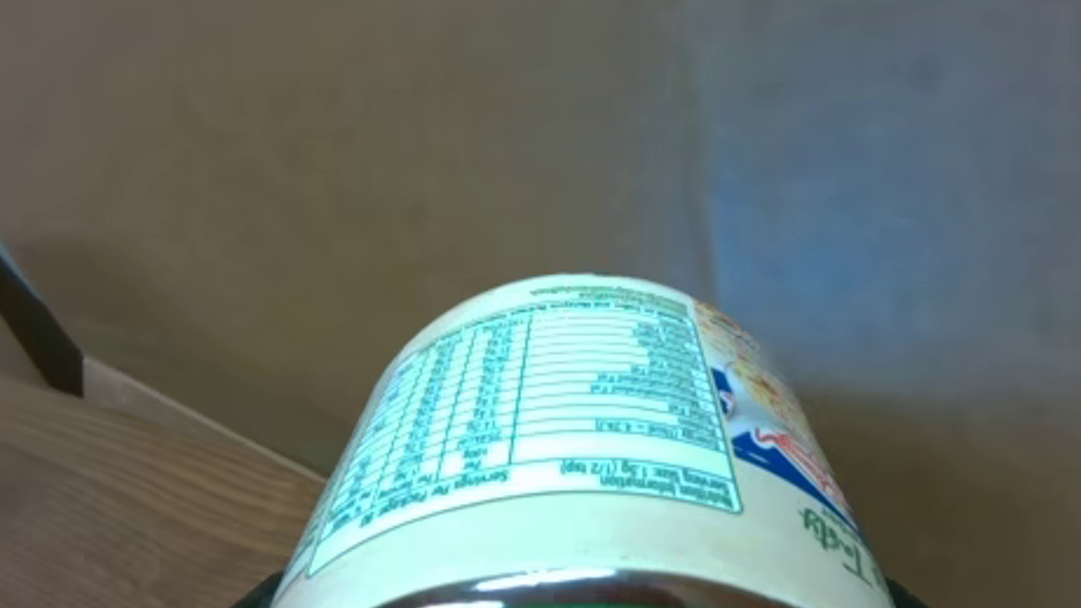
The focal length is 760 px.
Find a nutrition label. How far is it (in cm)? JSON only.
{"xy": [554, 400], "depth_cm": 7.7}
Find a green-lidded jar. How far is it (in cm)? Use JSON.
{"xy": [587, 585], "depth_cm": 5.8}
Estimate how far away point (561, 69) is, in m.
0.183
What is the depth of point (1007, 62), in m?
0.135
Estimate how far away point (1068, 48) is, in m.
0.129
